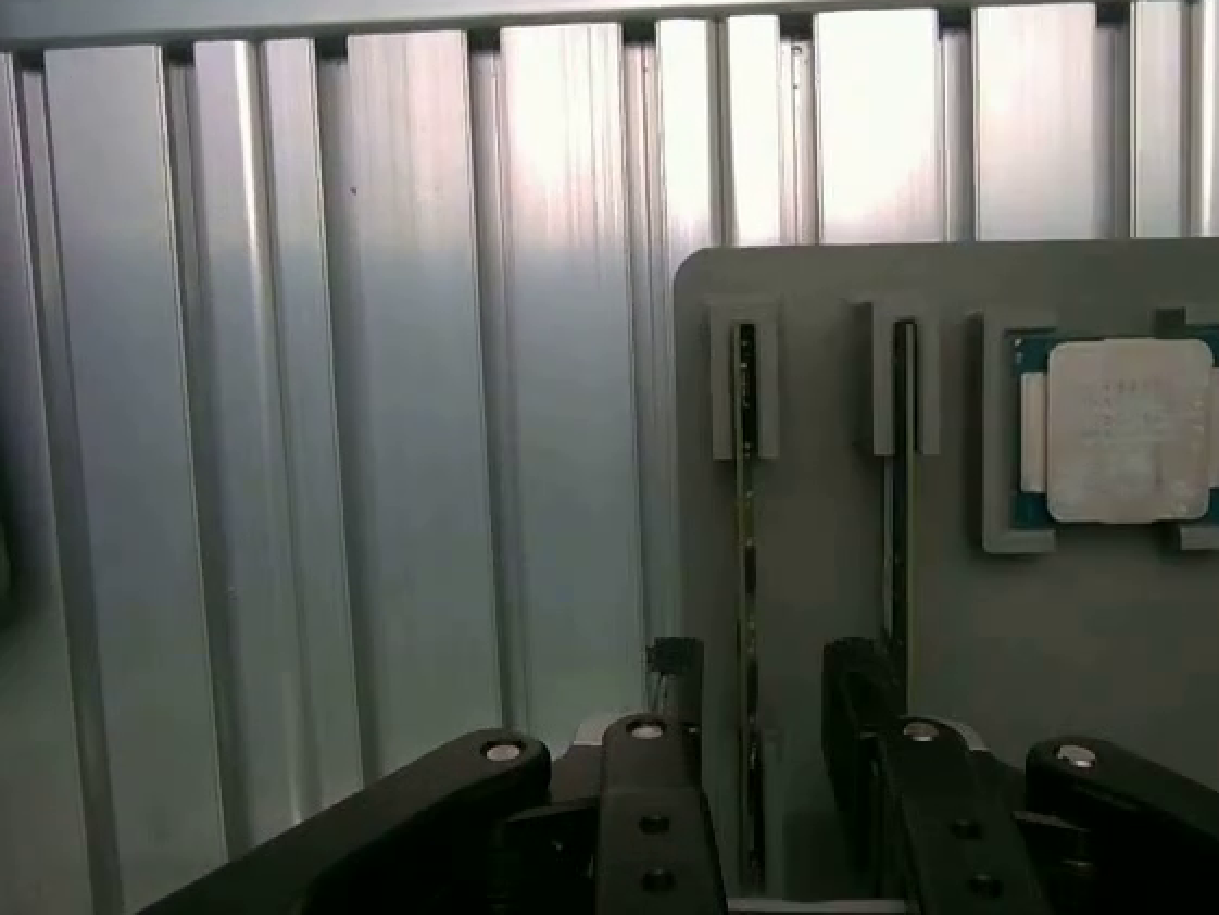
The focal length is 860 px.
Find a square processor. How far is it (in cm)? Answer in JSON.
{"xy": [1133, 416], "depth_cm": 19.7}
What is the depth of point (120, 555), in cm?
23.1
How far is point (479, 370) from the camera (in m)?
0.23
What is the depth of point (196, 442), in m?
0.23
